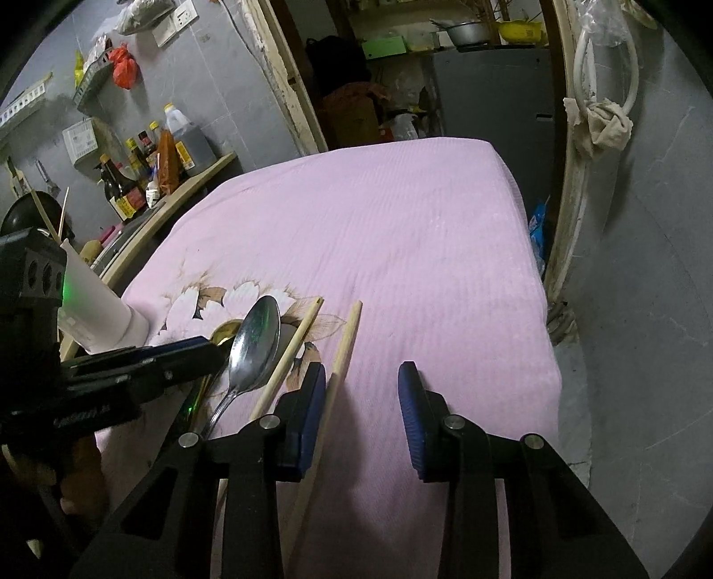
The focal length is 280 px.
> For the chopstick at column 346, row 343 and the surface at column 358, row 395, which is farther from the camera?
The chopstick at column 346, row 343
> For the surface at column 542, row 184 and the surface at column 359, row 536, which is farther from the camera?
The surface at column 542, row 184
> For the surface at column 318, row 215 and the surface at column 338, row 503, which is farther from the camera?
The surface at column 318, row 215
